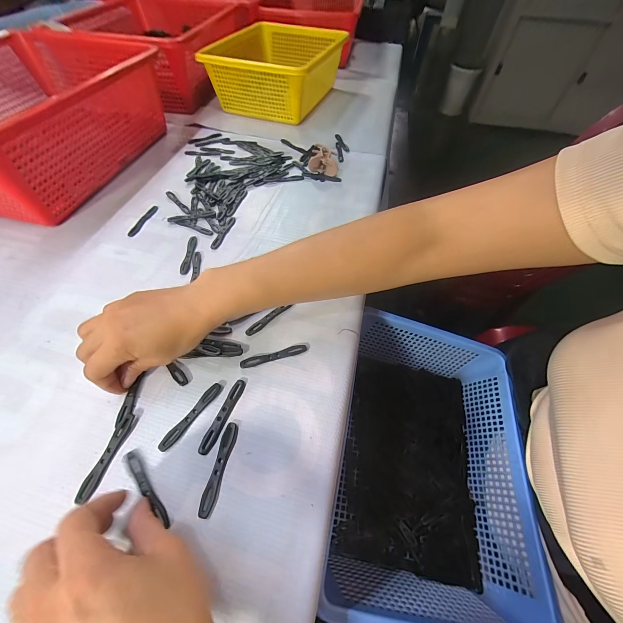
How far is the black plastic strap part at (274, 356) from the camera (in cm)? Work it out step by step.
Edge pixels: (239, 365), (308, 346)
Actual size ≈ 7.5 cm
Size in pixels = √((308 - 239)² + (365 - 346)²) = 72 px
Focal length ≈ 270 px
Depth = focal length · actual size / size in pixels = 270 · 7.5 / 72 = 28.1 cm
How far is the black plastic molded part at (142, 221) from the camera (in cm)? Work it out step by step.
Edge pixels: (156, 205), (128, 237)
Actual size ≈ 6.3 cm
Size in pixels = √((156 - 128)² + (237 - 205)²) = 43 px
Depth = focal length · actual size / size in pixels = 270 · 6.3 / 43 = 39.6 cm
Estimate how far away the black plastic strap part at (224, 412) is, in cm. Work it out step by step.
Edge pixels: (243, 379), (201, 455)
Actual size ≈ 8.0 cm
Size in pixels = √((243 - 201)² + (455 - 379)²) = 87 px
Depth = focal length · actual size / size in pixels = 270 · 8.0 / 87 = 24.8 cm
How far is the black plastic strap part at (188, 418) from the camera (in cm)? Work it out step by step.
Edge pixels: (221, 383), (159, 451)
Actual size ≈ 8.4 cm
Size in pixels = √((221 - 159)² + (451 - 383)²) = 92 px
Depth = focal length · actual size / size in pixels = 270 · 8.4 / 92 = 24.7 cm
